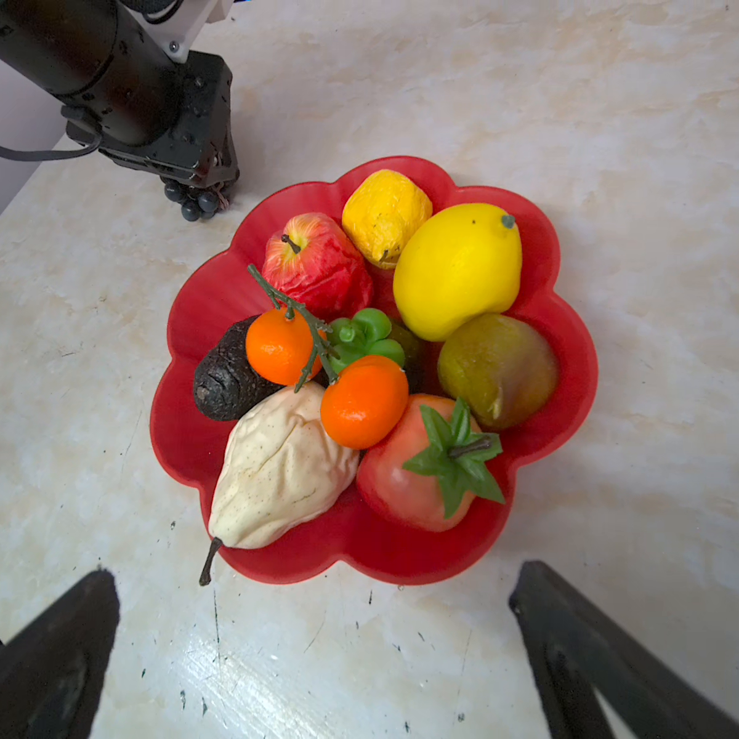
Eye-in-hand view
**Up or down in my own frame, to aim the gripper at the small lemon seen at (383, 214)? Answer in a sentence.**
For pointing at the small lemon seen at (383, 214), the required vertical shift in the end effector's frame is up.

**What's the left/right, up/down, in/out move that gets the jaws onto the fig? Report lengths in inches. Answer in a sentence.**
For the tool tip to get to the fig, move it 3.1 in right, 0.1 in up and 3.9 in forward.

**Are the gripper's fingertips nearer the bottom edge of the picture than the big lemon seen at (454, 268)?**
Yep.

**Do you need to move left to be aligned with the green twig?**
Yep

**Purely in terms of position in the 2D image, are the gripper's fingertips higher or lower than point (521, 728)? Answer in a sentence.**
In the 2D image, the gripper's fingertips appear higher than point (521, 728).

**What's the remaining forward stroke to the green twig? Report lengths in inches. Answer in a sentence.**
The along-axis distance from the fingertips to the green twig works out to 5.6 in.

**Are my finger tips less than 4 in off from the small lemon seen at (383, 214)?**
Nope

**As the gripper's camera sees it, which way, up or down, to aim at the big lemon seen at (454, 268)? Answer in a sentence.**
In the wrist camera frame, the gripper points at the big lemon seen at (454, 268) by going up.

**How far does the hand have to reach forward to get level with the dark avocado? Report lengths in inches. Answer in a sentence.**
Depth-wise, along the approach, the dark avocado lies in front of the fingers by 5.5 in.

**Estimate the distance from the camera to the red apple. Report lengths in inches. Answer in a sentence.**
The camera sees the red apple at a depth of 9.8 in.

